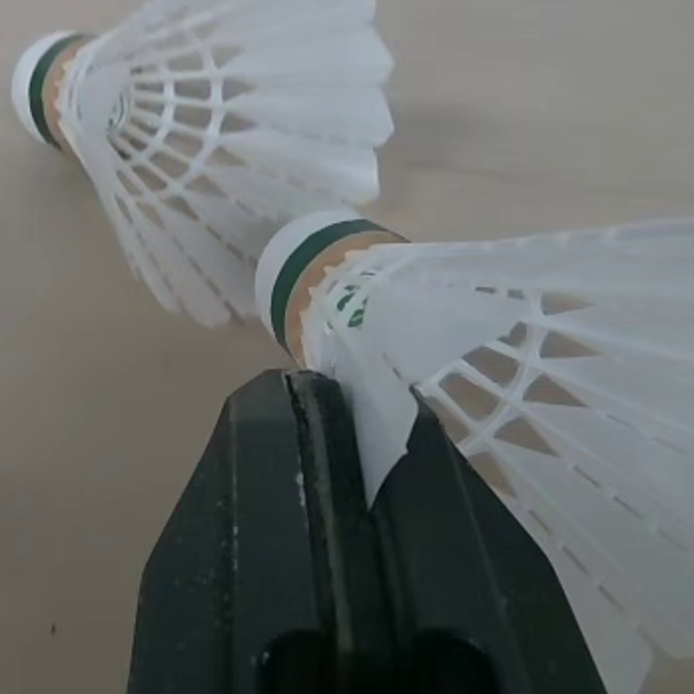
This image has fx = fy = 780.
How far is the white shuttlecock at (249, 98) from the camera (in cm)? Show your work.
Real size ≈ 7.2 cm
Opposite edges: (105, 208), (374, 4)
Size in pixels = sqrt((374 - 105)^2 + (208 - 4)^2) = 338 px
Distance = focal length * real size / size in pixels = 780 * 7.2 / 338 = 16.6 cm
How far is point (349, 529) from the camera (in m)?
0.063
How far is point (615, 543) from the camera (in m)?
0.096
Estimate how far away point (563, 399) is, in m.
0.104
